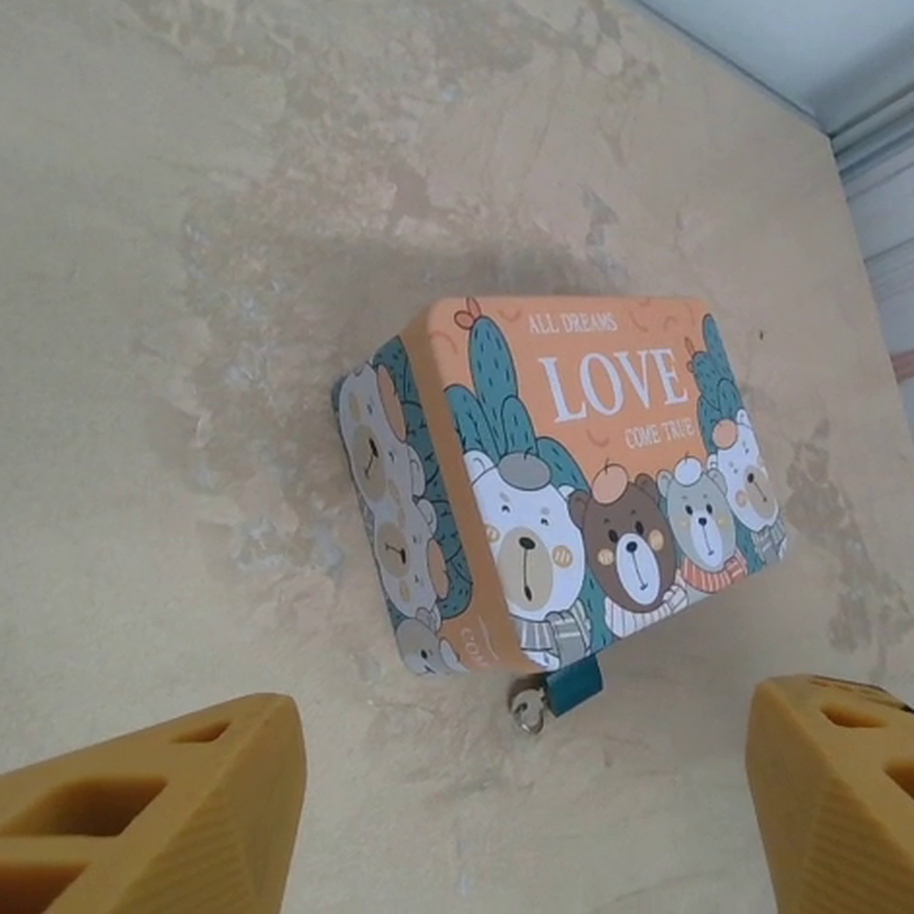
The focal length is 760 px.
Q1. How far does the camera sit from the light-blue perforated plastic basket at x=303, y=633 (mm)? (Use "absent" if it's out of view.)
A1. absent

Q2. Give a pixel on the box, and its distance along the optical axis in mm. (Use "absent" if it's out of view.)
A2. x=579, y=449, 280 millimetres

